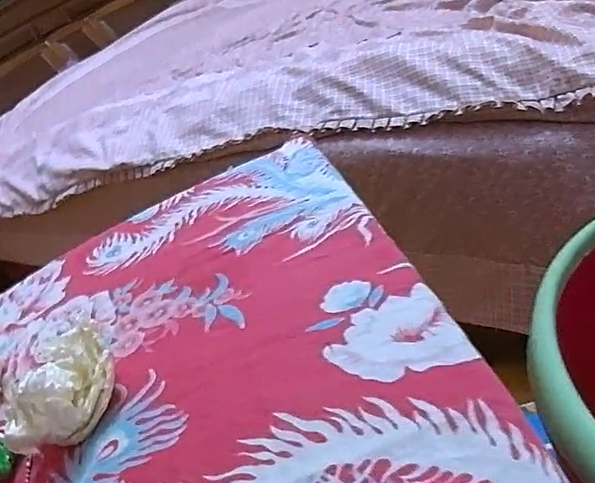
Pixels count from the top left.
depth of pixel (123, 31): 2265mm.
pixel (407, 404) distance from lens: 189mm.
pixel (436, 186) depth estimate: 638mm.
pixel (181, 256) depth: 349mm.
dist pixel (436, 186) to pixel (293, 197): 333mm.
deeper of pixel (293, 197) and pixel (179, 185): Pixel (179, 185).
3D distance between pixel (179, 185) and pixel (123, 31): 1804mm.
